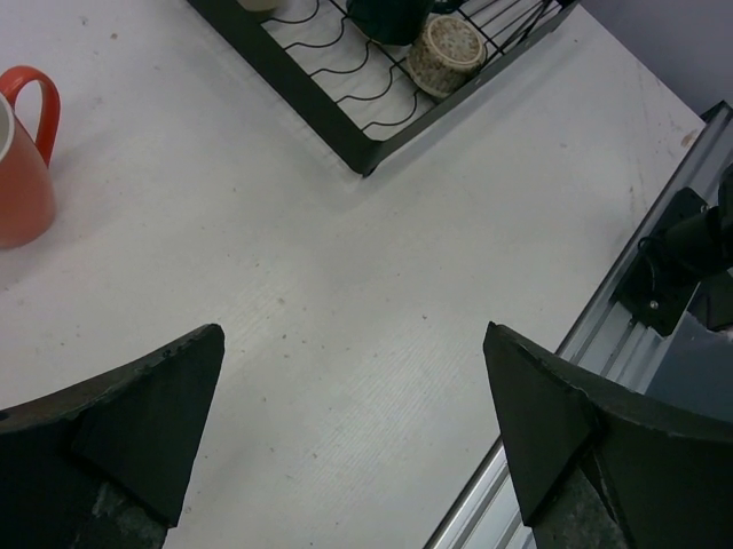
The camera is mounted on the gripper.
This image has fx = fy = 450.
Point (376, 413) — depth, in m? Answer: About 0.357 meters.
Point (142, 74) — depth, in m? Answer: About 0.393 meters.
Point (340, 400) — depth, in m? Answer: About 0.352 meters.
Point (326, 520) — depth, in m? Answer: About 0.323 meters.
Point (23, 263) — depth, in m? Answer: About 0.320 meters.
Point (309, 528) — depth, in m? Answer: About 0.318 meters.
